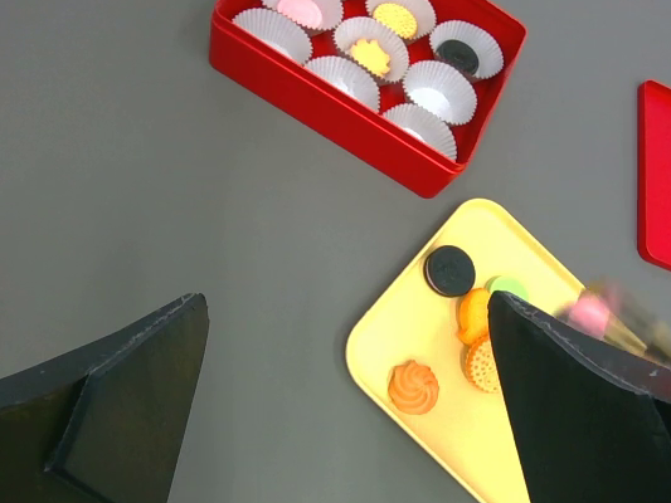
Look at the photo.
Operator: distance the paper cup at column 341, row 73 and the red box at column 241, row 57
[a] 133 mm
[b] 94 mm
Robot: b
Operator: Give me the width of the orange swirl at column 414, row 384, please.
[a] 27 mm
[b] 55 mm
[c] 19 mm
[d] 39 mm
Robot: d
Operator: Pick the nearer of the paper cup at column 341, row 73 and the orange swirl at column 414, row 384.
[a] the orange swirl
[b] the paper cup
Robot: a
